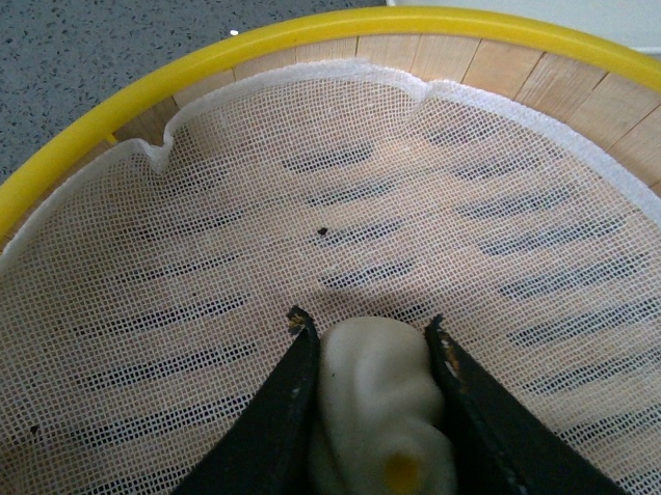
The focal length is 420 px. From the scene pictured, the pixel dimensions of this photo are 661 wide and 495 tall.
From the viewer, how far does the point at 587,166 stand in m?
0.123

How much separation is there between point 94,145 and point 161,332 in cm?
5.0

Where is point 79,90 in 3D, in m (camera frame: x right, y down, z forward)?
(-0.113, -0.070, 0.185)

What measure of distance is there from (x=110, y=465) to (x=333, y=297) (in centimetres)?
6.6

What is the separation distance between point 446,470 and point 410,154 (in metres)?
0.089

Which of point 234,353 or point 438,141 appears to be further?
point 438,141

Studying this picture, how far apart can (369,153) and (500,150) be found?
0.133 ft

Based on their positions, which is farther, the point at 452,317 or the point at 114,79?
the point at 114,79

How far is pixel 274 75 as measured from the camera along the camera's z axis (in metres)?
0.118

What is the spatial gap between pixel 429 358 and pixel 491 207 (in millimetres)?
59

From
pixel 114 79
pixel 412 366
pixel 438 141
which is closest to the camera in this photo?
pixel 412 366

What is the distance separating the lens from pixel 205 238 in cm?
11.6

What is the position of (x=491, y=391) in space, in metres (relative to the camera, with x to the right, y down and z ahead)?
(0.028, 0.025, 0.070)

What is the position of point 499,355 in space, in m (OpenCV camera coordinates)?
(0.045, 0.029, 0.109)

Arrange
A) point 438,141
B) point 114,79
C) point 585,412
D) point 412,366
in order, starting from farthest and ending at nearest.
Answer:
point 114,79, point 438,141, point 585,412, point 412,366

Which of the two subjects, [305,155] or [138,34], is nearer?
[305,155]

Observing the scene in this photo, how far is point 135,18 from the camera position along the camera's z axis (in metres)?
0.203

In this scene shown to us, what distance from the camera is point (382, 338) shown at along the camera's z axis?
0.082 metres

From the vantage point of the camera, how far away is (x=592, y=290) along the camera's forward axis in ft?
0.380

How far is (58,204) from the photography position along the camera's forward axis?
0.102 metres

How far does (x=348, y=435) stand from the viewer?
71 mm

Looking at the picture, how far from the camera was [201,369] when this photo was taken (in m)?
0.104

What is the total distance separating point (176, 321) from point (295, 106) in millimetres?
69
